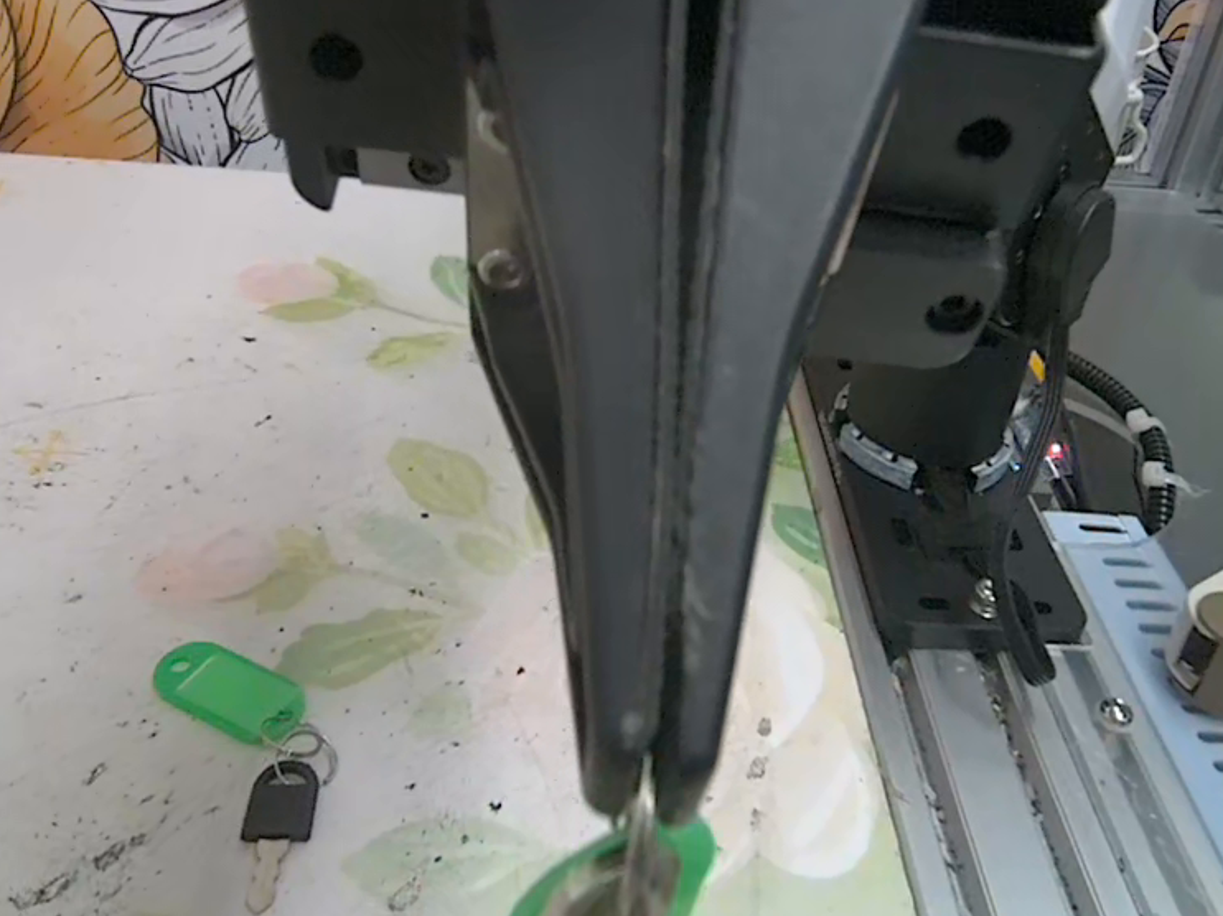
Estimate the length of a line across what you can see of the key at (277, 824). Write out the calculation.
Actual size ≈ 4.0 cm
Edges: (259, 913), (291, 758)
Size in the image = √((291 - 259)² + (913 - 758)²) = 158 px
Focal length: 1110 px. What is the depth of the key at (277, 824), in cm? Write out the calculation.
Distance = focal length · actual size / size in the image = 1110 · 4.0 / 158 = 28.1 cm
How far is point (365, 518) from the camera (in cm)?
39.8
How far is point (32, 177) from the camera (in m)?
0.59
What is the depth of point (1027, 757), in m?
0.34
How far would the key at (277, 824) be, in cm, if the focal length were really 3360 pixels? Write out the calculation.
Distance = focal length · actual size / size in the image = 3360 · 4.0 / 158 = 85.1 cm
